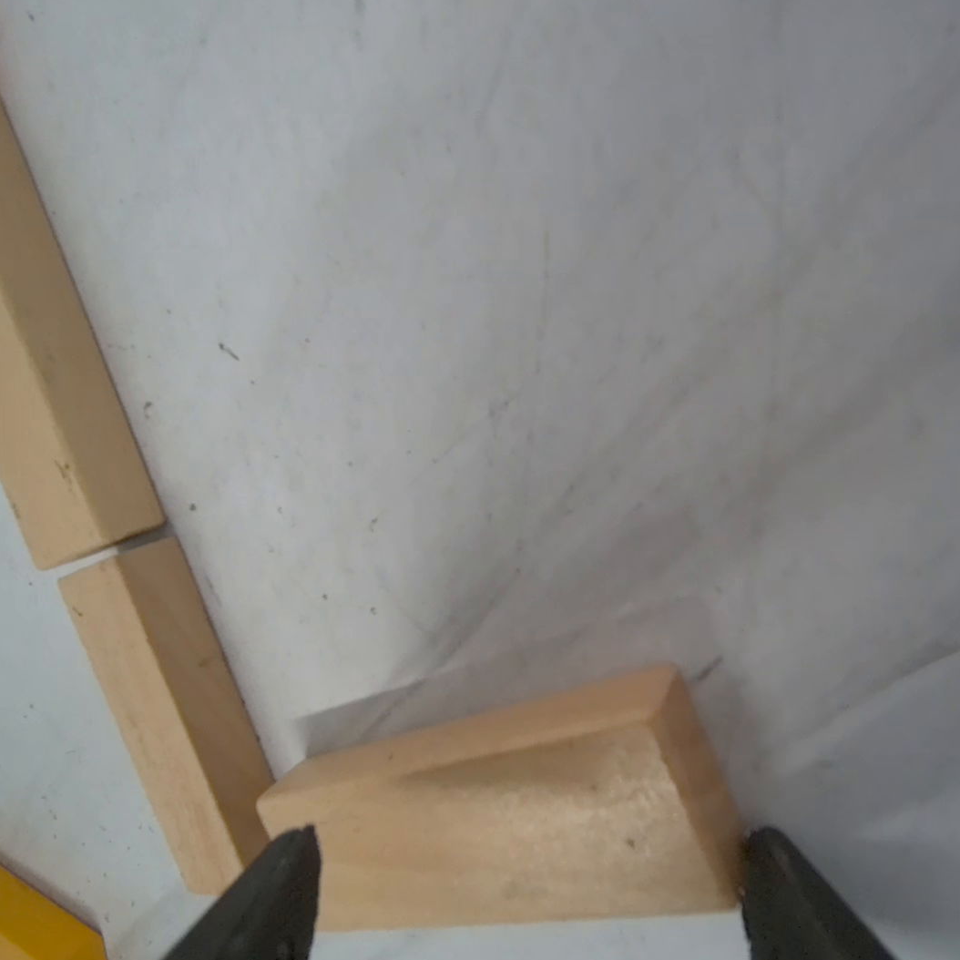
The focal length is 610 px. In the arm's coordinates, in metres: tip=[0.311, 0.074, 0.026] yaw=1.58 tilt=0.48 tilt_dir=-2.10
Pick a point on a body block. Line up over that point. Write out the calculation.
Body block: at (510, 811)
Spot straight below the gripper: (537, 859)
Gap right in the picture ≈ -0.004 m
Gap up in the picture ≈ 0.007 m
Picture right, in the arm's axes = (cos(yaw), sin(yaw)) = (cos(1.58), sin(1.58)) = (-0.009, 1.000)
Picture up, in the arm's axes = (-sin(yaw), cos(yaw)) = (-1.000, -0.009)
Move = gap right · picture right + gap up · picture up = -0.004 · (-0.009, 1.000) + 0.007 · (-1.000, -0.009) = (-0.007, -0.004) m
Goal = tip + move = (0.311, 0.074) + (-0.007, -0.004) = (0.304, 0.070) m
Distance to move = √((-0.007)² + (-0.004)²) = 0.008 m
Already lined up (within 0.02 m)? 0.008 < 0.02, so yes
